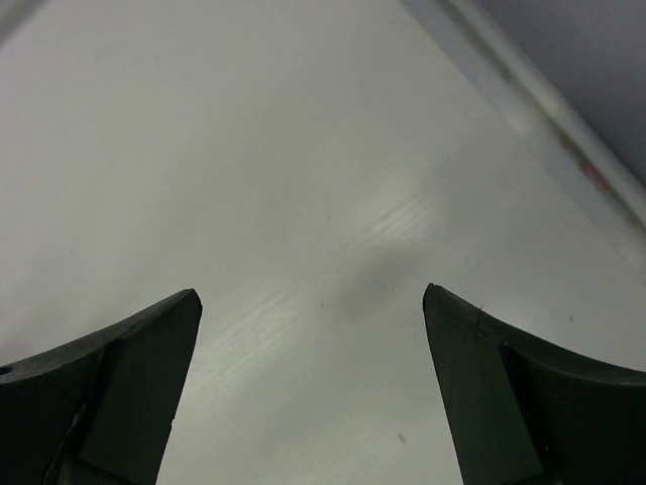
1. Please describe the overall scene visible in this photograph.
The photograph shows a pale, smooth surface with soft reflections and a few small dark specks. Two gripper fingers extend into view from the lower left and lower right, with no object held between them. A light-coloured edge or strip runs diagonally across the upper right, with a greyish area beyond it.
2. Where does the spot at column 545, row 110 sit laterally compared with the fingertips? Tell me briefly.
167 mm to the right or so.
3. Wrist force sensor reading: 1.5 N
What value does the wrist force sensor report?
The wrist force sensor reports a value of 1.5 N.
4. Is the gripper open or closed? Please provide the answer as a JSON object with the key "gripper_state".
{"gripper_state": "open"}
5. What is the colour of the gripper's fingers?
Very dark grey or black
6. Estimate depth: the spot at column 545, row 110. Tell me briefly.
The spot at column 545, row 110 sits about 289 mm away.
